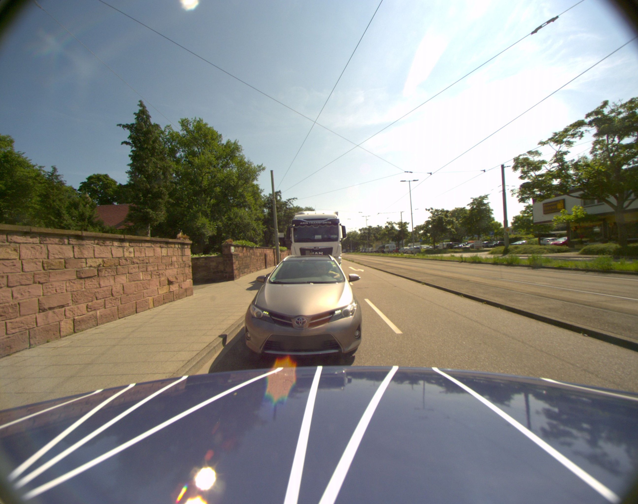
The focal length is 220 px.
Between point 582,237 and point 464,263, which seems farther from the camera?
point 582,237

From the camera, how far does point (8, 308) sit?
3354 millimetres

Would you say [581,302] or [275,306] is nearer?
[275,306]

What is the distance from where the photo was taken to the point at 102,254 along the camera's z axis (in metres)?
4.87

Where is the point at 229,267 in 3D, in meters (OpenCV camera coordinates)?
(-5.06, 0.73, 12.45)

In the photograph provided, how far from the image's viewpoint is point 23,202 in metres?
25.4

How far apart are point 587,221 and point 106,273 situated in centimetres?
3593

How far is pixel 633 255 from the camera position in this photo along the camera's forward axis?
14928 millimetres

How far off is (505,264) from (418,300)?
34.2ft

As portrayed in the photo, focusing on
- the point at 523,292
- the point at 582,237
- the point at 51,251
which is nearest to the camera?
the point at 51,251

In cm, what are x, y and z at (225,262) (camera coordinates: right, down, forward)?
(-527, 43, 1249)

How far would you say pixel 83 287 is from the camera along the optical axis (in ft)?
14.5

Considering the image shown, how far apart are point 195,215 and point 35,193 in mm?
19954

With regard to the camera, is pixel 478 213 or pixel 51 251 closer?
pixel 51 251

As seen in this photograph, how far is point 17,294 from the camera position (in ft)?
11.3

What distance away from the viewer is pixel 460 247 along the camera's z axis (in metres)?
46.8

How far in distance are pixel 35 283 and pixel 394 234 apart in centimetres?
6618

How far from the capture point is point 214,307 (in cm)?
673

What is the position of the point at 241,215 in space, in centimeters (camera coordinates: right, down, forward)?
(-1094, -541, 3120)

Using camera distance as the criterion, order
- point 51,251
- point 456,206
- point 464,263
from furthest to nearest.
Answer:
point 456,206, point 464,263, point 51,251

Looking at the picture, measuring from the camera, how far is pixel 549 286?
305 inches

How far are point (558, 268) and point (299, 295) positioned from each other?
1347 centimetres

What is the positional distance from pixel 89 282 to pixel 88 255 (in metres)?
0.55
